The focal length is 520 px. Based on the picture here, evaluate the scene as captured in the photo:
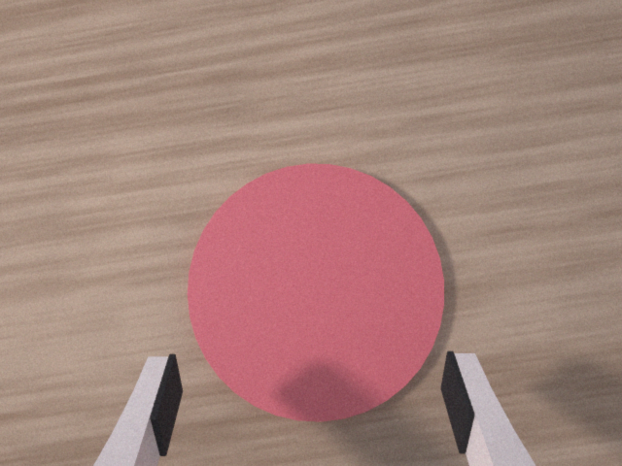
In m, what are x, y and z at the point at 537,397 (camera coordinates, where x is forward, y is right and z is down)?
(0.183, 0.080, 0.058)

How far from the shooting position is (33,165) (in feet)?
0.669

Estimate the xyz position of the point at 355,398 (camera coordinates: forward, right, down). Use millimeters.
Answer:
(181, 15, 58)

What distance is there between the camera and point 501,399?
0.183m

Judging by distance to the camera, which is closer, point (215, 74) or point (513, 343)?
point (513, 343)

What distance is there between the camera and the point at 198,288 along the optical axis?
0.621 ft

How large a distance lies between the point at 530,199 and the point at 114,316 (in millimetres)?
162

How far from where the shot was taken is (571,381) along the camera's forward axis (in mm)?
183

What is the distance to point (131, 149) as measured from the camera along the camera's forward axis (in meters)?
0.203

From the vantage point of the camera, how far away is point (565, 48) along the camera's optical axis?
202 mm

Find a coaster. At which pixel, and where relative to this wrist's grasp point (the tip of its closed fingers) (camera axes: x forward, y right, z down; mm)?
(316, 292), offset (33, 2, -20)

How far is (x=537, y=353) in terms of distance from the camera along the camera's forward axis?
0.185 metres

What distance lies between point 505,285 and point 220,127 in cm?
12.4

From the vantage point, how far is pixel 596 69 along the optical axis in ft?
0.657

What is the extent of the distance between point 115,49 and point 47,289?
10.0 centimetres

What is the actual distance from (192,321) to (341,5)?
0.453 feet
